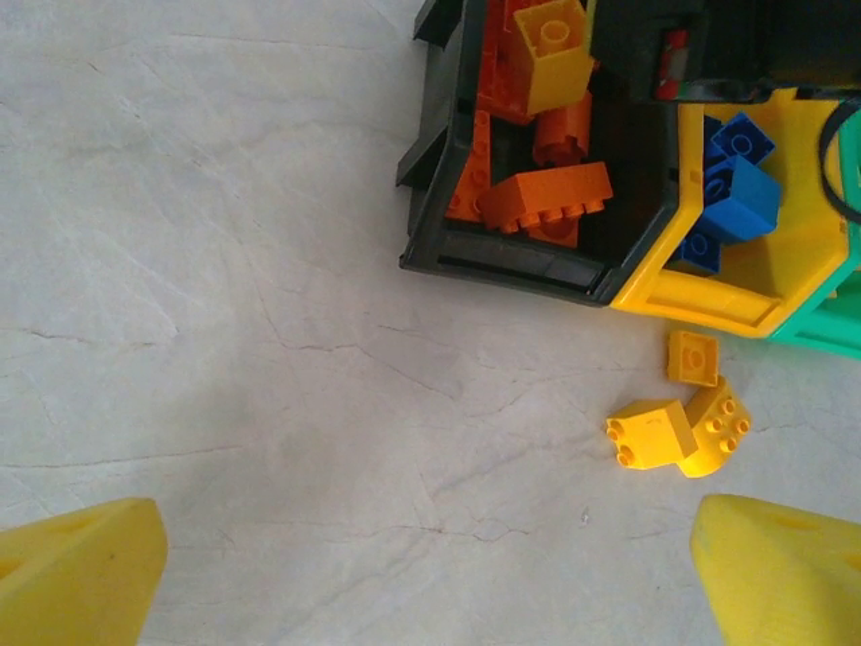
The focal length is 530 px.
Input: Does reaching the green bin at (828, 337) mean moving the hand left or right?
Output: right
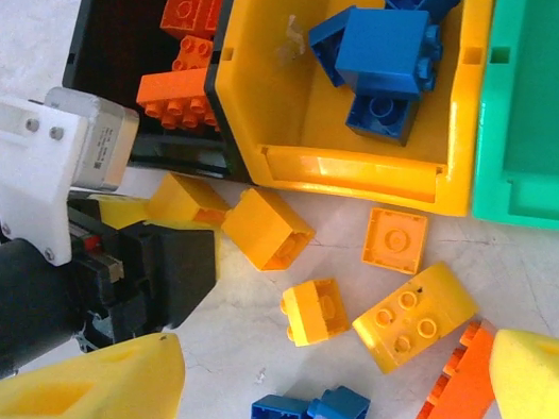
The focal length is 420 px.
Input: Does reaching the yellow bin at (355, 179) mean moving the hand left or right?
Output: right
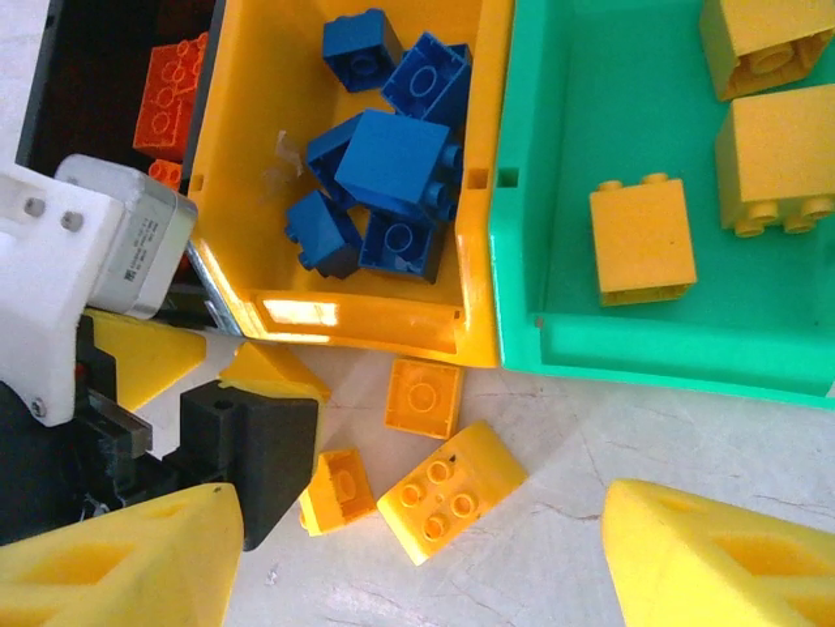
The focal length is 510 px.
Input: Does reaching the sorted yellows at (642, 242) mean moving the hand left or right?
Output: right
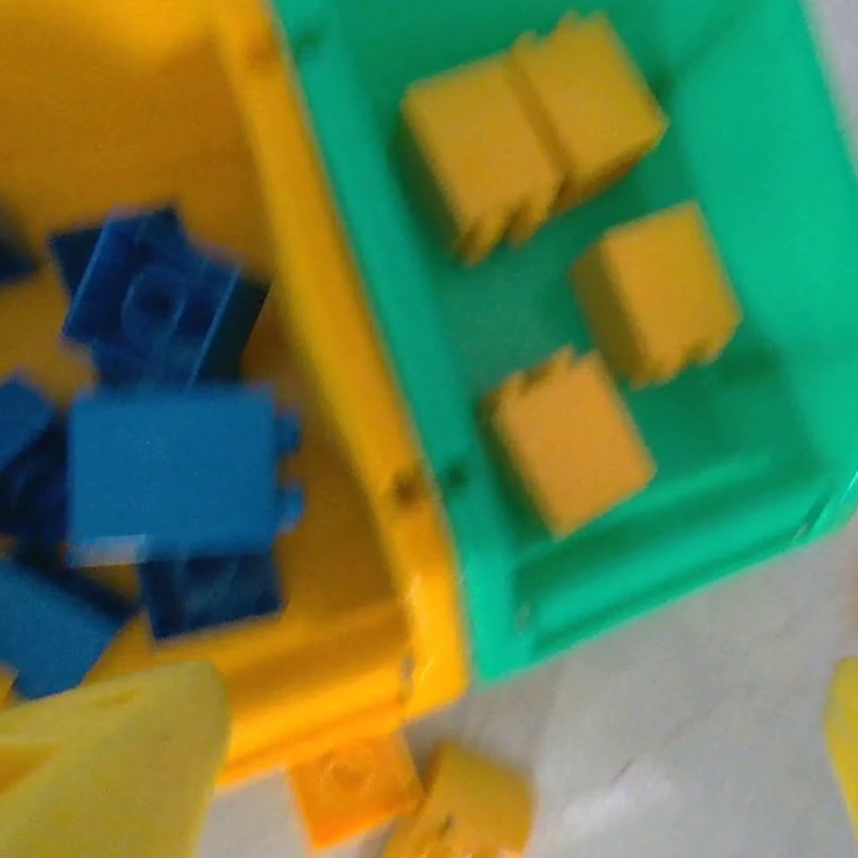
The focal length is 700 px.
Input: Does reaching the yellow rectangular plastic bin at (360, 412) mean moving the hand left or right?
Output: left
